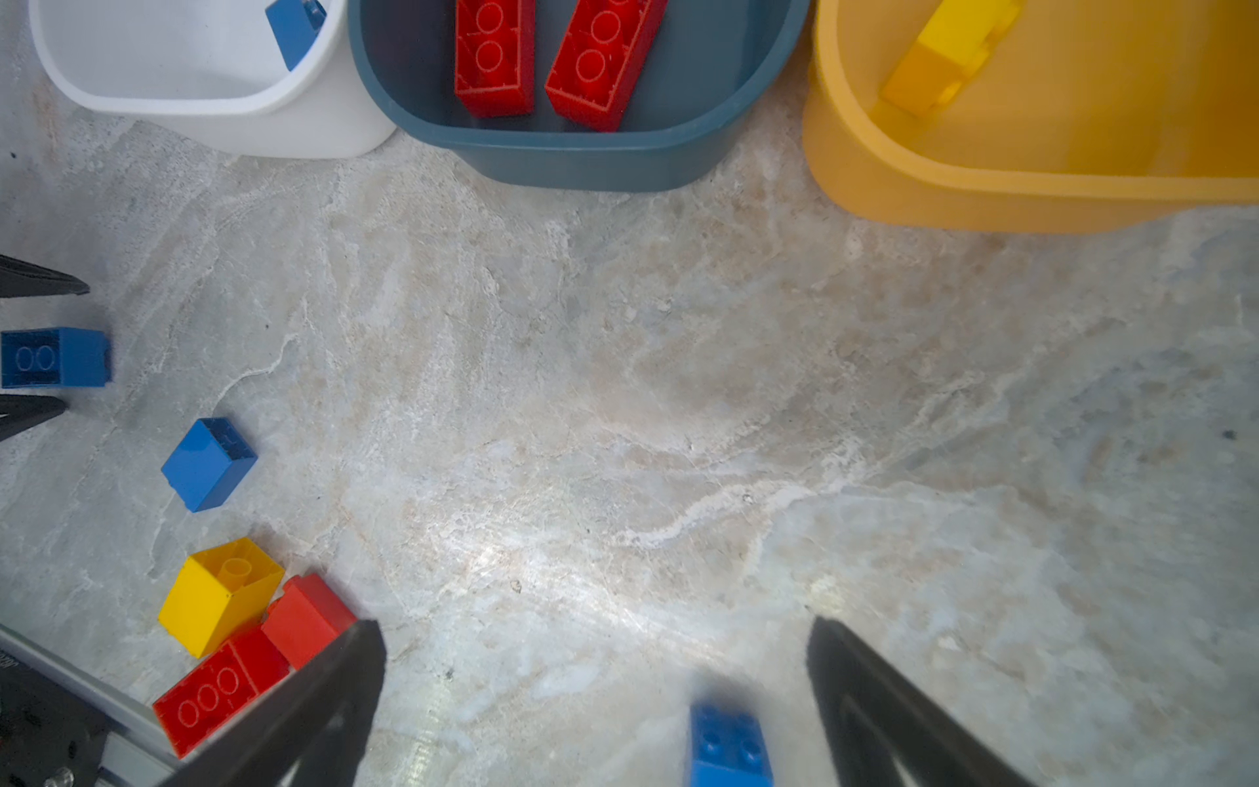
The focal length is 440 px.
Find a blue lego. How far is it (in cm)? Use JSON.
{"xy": [212, 460], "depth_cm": 23.9}
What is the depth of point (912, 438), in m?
0.190
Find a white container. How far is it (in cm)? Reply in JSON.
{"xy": [181, 63], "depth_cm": 24.7}
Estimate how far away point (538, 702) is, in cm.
22.1
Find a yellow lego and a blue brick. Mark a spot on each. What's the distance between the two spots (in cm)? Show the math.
Yellow lego: at (229, 578), depth ≈ 22.7 cm
Blue brick: at (728, 744), depth ≈ 18.6 cm
Gap across the image ≈ 25.0 cm
Depth gap = 22.7 - 18.6 = 4.1 cm
Straight-line distance = √(gap across the image² + depth gap²) = √(25.0² + 4.1²) = 25.3 cm
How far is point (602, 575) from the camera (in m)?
0.215
